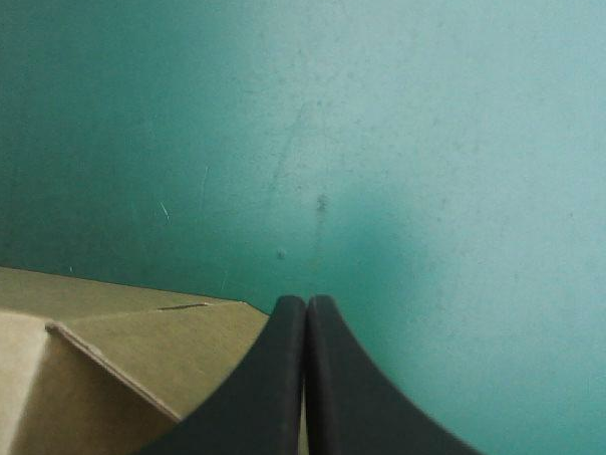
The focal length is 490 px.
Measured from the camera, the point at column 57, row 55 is 30.2 centimetres away.
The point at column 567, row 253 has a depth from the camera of 26.7 centimetres.
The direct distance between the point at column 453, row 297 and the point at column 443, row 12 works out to 15.7 centimetres.
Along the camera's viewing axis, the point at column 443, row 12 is 26.9 centimetres out.
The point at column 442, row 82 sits 27.1 centimetres from the camera.
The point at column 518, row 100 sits 26.6 centimetres from the camera.
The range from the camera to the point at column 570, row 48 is 26.1 centimetres.
